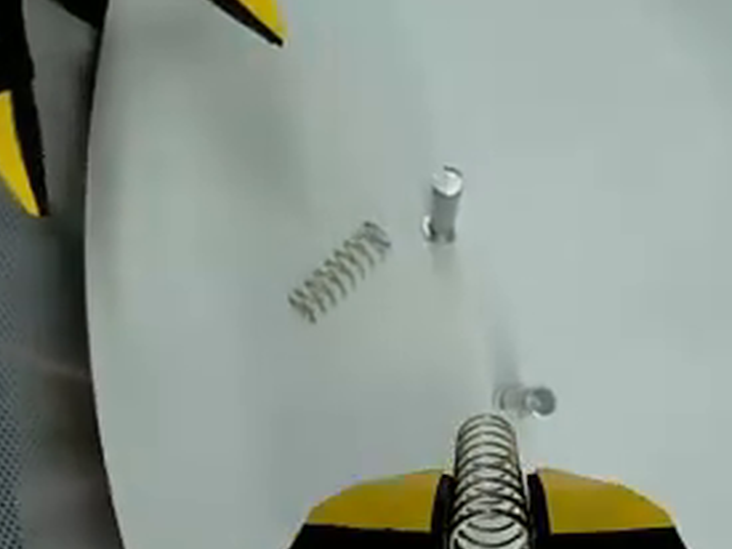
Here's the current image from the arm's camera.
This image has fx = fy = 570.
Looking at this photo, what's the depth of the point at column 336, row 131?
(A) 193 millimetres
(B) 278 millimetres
(B) 278 millimetres
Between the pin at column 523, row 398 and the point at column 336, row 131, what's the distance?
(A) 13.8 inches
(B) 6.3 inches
(B) 6.3 inches
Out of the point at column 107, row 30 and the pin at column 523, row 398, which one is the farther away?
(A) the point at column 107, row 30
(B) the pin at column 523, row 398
(A) the point at column 107, row 30
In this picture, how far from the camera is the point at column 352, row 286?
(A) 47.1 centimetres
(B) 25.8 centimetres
(B) 25.8 centimetres
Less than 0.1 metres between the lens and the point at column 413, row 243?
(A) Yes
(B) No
(B) No
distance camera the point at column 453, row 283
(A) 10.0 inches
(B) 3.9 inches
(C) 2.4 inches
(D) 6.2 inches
(A) 10.0 inches
